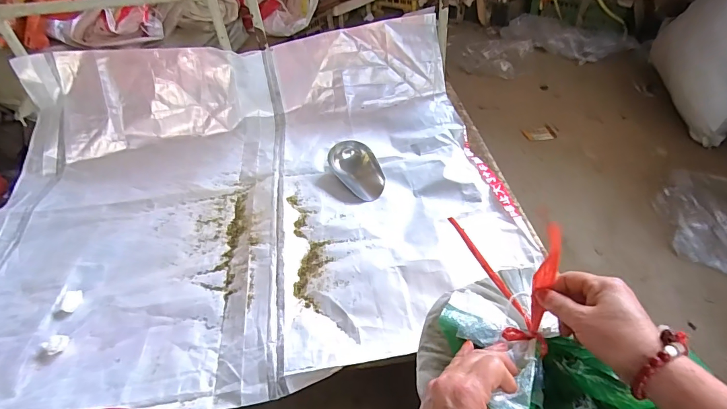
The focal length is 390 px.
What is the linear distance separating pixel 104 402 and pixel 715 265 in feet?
4.376

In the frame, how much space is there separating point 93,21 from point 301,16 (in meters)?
0.854

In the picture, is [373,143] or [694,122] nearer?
[373,143]

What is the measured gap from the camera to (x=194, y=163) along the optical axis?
3.429 feet

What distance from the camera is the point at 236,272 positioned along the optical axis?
771 millimetres

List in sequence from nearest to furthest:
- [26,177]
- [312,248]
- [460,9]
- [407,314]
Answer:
[407,314] → [312,248] → [26,177] → [460,9]

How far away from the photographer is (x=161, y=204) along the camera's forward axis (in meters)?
0.928

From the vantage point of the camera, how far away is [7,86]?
3.907 feet

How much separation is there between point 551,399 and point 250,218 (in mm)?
666

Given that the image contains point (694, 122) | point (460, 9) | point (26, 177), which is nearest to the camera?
point (26, 177)

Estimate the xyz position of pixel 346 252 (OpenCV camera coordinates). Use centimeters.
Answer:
(-3.4, 9.6, 78.1)

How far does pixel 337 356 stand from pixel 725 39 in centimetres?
151.6

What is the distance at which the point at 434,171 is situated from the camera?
920mm

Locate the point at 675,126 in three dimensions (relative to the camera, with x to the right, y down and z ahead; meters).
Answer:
(1.119, -0.281, 1.399)

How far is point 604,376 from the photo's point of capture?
334mm

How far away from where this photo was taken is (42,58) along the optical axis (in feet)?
3.316

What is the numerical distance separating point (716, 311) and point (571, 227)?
34.3 cm

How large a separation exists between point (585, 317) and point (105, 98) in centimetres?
121.1

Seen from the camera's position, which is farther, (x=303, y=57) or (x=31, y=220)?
(x=303, y=57)

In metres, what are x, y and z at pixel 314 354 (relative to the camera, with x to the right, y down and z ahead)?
(-0.079, 0.241, 0.625)

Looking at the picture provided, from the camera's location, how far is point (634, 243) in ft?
3.289

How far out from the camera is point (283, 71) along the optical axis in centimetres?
107.6

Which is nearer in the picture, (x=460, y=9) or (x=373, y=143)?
(x=373, y=143)
